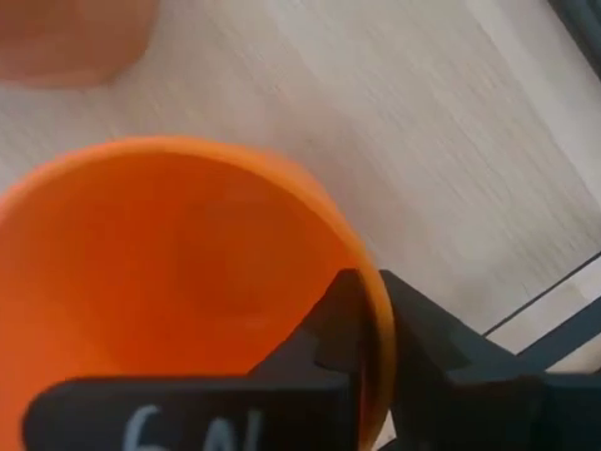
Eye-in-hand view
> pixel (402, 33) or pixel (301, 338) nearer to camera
pixel (301, 338)
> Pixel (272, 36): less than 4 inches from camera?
no
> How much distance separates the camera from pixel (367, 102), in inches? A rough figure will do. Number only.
6
